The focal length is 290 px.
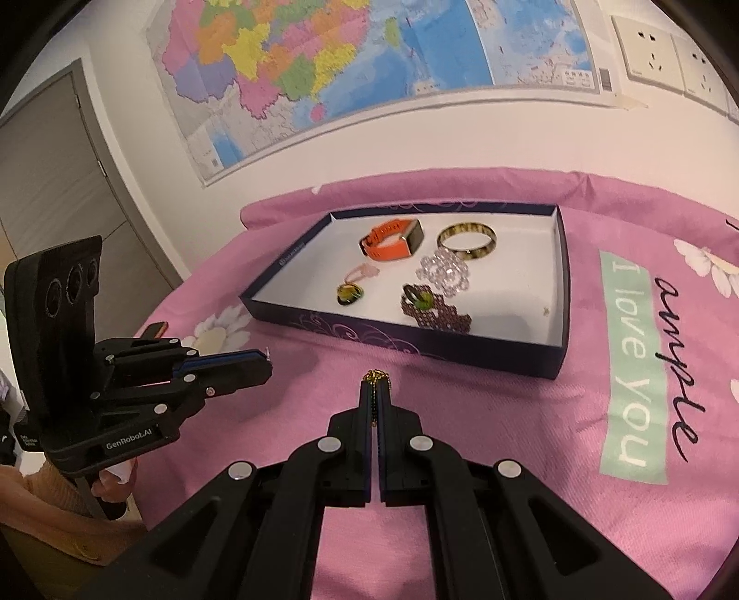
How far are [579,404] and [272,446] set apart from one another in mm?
202

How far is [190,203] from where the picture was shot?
2.593ft

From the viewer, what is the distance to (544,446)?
12.1cm

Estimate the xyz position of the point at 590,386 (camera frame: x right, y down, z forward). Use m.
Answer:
(0.135, 0.041, 0.132)

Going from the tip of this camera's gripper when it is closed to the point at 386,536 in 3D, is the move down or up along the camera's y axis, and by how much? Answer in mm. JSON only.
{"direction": "down", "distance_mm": 76}

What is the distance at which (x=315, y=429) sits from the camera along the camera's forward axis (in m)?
0.18

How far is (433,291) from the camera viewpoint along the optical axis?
0.24 meters

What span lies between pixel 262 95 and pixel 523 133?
0.45 meters

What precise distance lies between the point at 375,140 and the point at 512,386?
1.274 feet

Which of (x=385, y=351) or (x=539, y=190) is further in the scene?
(x=539, y=190)

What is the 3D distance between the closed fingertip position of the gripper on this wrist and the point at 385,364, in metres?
0.07

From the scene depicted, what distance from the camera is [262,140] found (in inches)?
18.08

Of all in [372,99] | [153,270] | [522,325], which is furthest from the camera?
[153,270]

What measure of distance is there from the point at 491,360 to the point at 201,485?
22.9 cm

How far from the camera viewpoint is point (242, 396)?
0.22 meters

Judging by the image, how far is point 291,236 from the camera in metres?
0.42

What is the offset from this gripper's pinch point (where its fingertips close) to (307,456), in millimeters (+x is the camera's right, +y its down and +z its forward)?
(-19, 1, -58)

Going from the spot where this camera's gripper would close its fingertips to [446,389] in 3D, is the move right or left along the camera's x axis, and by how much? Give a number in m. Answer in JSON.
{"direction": "right", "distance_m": 0.046}

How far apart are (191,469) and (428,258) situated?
28.2 centimetres

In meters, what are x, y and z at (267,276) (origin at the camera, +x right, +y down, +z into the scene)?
(-0.119, -0.050, 0.310)

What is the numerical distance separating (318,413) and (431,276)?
0.15 meters

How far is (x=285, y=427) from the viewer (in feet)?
0.61

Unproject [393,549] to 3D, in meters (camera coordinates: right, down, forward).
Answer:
(0.012, 0.117, 0.109)

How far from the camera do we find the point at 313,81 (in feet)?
1.06

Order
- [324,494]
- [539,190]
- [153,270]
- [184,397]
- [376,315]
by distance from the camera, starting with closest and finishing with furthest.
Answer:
[324,494]
[184,397]
[376,315]
[539,190]
[153,270]

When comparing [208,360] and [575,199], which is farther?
[575,199]
